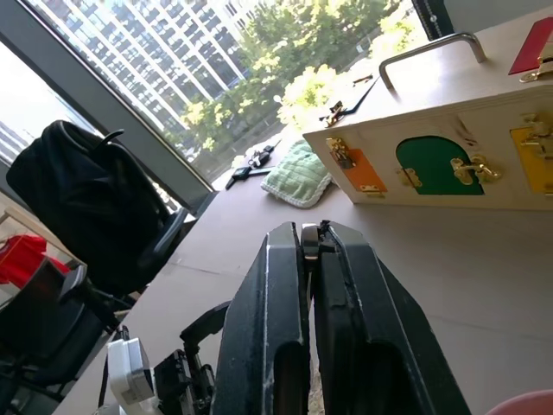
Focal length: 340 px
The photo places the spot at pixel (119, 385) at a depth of 10 in.
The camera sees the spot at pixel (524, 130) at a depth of 10 in.
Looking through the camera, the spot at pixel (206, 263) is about 25 in away.
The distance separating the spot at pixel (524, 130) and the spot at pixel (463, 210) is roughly 5 in.
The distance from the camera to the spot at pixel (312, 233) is 4 in.
